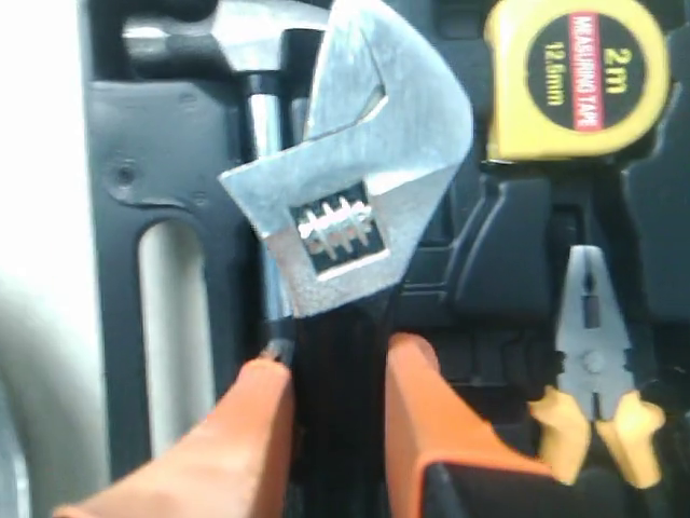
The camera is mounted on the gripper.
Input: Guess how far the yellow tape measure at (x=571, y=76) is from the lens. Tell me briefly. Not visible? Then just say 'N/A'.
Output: Around 17.9 centimeters.
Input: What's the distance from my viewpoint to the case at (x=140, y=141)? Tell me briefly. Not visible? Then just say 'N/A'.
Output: Somewhere near 18.3 centimeters.
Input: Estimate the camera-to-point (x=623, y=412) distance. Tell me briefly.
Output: Maybe 18.6 centimeters.
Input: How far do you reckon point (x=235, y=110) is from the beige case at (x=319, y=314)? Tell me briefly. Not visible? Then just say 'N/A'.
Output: N/A
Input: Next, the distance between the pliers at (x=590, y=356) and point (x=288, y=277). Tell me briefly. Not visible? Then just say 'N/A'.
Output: I'd say 13.3 centimeters.
